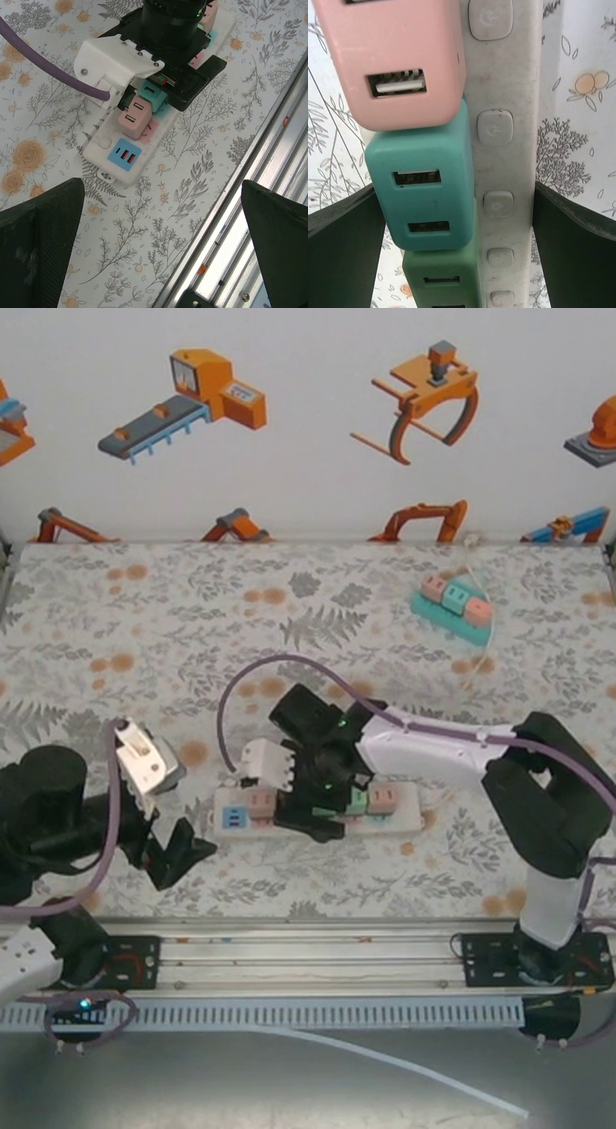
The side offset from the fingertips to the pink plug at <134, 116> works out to 3 centimeters to the left.
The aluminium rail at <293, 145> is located 30 centimeters from the end effector's fingertips.
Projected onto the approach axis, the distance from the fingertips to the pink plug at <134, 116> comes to 14 centimeters.
